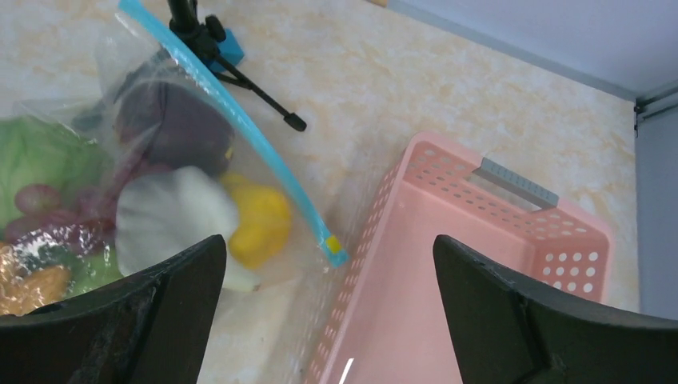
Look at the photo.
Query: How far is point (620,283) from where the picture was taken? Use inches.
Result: Estimated at 16 inches.
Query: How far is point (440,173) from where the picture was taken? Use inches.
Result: Estimated at 13 inches.
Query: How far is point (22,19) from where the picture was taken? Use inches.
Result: Estimated at 12 inches.
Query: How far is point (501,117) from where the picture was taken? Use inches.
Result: Estimated at 16 inches.
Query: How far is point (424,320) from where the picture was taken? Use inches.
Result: Estimated at 13 inches.
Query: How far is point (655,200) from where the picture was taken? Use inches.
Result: Estimated at 18 inches.
